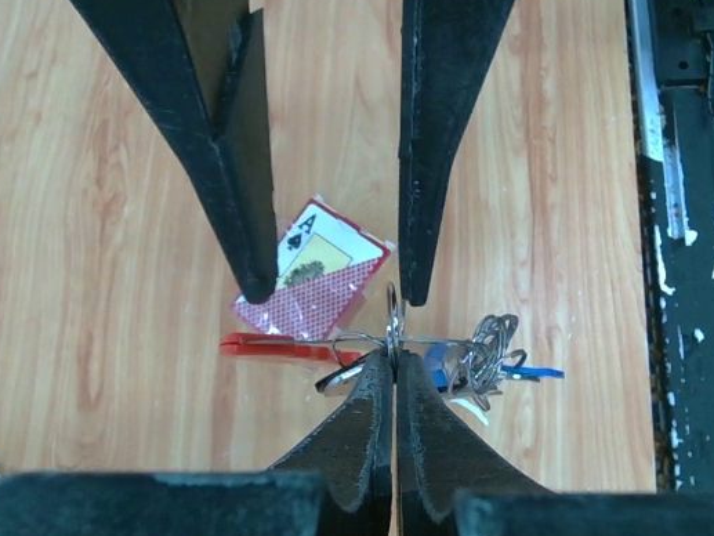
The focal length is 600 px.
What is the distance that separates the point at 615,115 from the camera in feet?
1.286

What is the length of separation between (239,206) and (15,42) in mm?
475

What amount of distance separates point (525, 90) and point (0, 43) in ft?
1.343

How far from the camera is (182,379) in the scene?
39.8 centimetres

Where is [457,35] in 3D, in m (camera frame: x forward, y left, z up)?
(0.095, -0.016, 0.037)

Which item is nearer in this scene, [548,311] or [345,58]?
[548,311]

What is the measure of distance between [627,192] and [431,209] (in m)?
0.306

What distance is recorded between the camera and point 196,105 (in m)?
0.105

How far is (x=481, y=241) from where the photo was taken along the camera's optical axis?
0.386m

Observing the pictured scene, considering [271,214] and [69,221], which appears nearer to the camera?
[271,214]

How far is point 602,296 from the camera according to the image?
363 millimetres

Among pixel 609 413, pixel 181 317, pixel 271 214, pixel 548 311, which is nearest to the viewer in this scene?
pixel 271 214

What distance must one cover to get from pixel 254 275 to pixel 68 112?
404mm

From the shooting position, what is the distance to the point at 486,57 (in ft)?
0.321

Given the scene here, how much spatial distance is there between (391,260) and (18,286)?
266mm

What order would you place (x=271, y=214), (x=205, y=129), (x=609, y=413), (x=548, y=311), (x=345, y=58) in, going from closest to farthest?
(x=205, y=129), (x=271, y=214), (x=609, y=413), (x=548, y=311), (x=345, y=58)

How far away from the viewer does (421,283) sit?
0.435ft

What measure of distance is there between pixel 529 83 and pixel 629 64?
0.072 m

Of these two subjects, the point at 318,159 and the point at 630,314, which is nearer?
the point at 630,314

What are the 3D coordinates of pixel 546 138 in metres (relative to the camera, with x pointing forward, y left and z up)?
(0.396, -0.128, 0.087)

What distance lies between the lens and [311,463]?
8.2 cm

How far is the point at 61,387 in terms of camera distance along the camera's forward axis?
412 millimetres

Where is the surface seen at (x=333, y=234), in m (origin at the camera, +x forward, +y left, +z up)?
(0.383, 0.014, 0.021)
